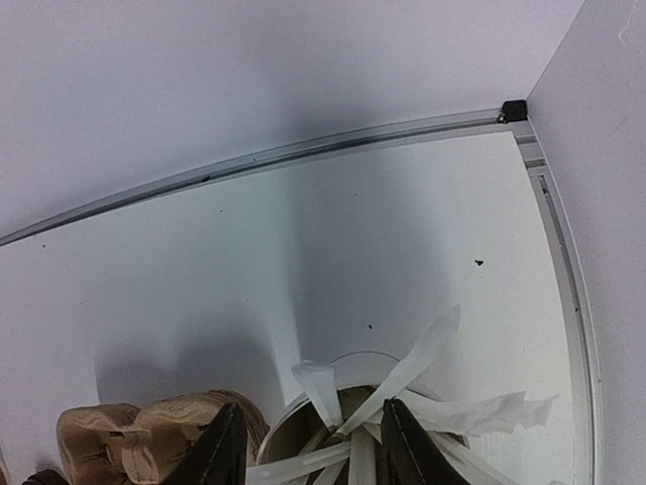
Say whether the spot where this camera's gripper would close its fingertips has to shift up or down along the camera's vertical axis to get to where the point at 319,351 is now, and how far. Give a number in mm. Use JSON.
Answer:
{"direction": "down", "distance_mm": 45}

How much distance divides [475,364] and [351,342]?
4.62 inches

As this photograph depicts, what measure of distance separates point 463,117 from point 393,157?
10.7 cm

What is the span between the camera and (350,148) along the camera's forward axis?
0.35m

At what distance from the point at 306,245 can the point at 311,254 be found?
1.0cm

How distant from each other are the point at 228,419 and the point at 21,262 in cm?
50.9

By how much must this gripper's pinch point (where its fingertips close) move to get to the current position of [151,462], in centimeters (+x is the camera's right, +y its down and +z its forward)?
(-12.8, 12.0, 12.2)

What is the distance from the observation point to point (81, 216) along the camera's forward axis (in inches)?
15.20

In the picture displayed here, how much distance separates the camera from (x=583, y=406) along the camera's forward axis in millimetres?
263

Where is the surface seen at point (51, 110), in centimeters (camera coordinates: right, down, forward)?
(-22.7, -11.4, 22.4)

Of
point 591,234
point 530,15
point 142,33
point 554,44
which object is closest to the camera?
point 142,33

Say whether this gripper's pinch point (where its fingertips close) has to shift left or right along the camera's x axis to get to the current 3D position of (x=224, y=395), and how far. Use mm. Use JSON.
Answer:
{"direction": "left", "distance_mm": 66}

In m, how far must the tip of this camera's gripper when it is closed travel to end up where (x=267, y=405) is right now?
0.23

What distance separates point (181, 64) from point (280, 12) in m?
0.09

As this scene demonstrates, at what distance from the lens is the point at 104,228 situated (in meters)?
0.37

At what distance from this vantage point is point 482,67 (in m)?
0.28

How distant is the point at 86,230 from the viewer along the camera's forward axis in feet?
1.22

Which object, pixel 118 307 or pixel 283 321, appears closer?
pixel 283 321

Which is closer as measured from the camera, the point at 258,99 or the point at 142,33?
the point at 142,33

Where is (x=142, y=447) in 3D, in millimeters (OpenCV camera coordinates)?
(-137, 162, 220)

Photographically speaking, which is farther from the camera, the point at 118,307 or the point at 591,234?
the point at 118,307

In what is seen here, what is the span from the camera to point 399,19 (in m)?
0.22

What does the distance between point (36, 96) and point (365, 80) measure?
0.938 ft

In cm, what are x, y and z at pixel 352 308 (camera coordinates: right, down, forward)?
(3.3, 5.9, 30.9)

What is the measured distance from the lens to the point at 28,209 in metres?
0.36

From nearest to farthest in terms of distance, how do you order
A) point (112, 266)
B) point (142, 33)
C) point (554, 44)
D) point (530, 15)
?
point (142, 33), point (530, 15), point (554, 44), point (112, 266)

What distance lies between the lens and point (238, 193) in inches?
13.83
